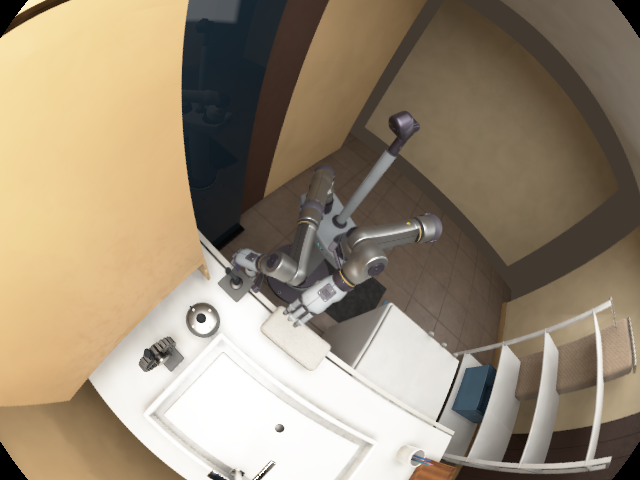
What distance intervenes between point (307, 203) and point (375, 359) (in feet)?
2.382

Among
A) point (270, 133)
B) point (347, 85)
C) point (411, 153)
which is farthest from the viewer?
point (411, 153)

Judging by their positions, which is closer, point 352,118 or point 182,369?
point 182,369

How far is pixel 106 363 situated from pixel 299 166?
2.300 meters

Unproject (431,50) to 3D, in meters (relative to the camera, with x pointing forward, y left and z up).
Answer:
(2.157, -1.579, 2.684)

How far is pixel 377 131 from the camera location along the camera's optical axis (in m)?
3.556

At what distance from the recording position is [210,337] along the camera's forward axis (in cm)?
71.1

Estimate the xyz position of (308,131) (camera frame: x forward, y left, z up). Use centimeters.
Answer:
(186.6, 10.2, 96.3)

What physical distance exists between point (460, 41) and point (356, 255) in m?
3.529

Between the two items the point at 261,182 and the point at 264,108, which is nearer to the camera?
the point at 264,108

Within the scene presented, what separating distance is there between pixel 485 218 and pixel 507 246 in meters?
0.750

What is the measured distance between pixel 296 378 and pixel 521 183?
3.925m

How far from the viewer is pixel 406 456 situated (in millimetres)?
609

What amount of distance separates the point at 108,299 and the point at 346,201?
2.416m

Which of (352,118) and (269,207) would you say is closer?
(269,207)

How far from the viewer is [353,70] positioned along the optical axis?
155.0 cm

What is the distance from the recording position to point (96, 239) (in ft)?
0.682

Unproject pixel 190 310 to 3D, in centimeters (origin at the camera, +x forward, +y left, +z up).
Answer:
(69.5, 46.1, -25.1)

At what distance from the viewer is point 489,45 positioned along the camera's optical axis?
160.6cm

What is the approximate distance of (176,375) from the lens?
593 millimetres

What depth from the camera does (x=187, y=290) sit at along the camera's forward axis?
75.8cm

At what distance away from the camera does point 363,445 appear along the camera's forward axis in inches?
26.07

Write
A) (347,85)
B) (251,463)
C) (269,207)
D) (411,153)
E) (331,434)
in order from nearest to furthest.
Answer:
(251,463) < (331,434) < (347,85) < (269,207) < (411,153)
